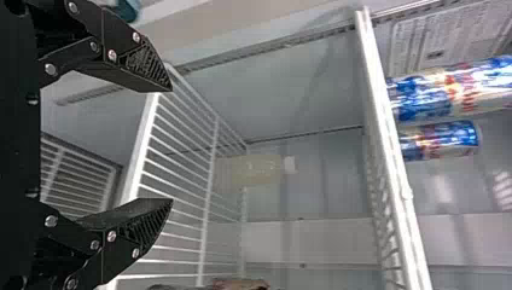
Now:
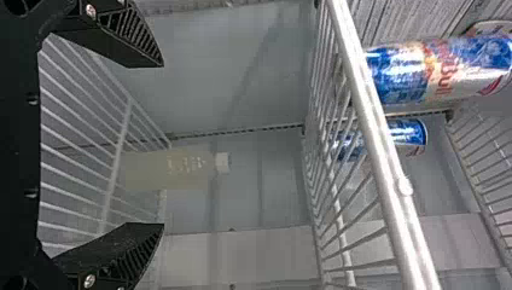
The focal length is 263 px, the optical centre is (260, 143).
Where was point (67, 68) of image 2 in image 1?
[176, 101]
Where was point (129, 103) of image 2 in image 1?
[217, 120]
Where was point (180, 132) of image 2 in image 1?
[255, 137]
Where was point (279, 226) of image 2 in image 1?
[342, 217]
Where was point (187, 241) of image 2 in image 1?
[265, 226]
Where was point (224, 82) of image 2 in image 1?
[288, 98]
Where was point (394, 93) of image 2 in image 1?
[421, 114]
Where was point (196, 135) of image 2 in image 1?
[268, 140]
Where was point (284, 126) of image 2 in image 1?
[345, 128]
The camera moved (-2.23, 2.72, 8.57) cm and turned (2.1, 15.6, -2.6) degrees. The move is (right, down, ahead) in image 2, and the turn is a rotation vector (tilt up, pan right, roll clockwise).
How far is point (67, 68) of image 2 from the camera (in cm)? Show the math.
Match in image 1: (176, 101)
Lens distortion: small
Without the rotation = (176, 101) rotated by (-2.1, -15.6, 2.6) degrees = (90, 100)
Disparity in y = 100 - 68 = 32 px
Pixels from centre = 100 - 143 = -43 px
Depth = (focal length · move down - pixels from centre · move ahead) / disparity = (263 · 2.72 - (-43) · 8.57) / 32 = (715.36 - (-368.51)) / 32 = 1083.87 / 32 = 33.9 cm
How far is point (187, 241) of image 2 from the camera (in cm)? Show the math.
Match in image 1: (265, 226)
Lens distortion: small
Without the rotation = (265, 226) rotated by (-2.1, -15.6, 2.6) degrees = (187, 238)
Disparity in y = 238 - 241 = -3 px, too small to triangulate
Depth by eye ≈ 46.3 cm
